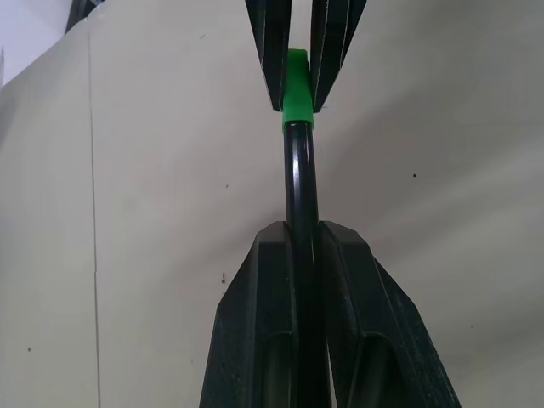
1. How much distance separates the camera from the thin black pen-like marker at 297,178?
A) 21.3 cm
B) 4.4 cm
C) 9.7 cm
C
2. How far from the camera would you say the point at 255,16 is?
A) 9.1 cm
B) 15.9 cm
A
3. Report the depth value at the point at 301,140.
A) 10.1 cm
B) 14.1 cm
A
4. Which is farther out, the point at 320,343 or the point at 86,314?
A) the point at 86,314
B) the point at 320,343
A
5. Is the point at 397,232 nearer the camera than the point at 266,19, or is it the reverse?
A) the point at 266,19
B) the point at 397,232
A
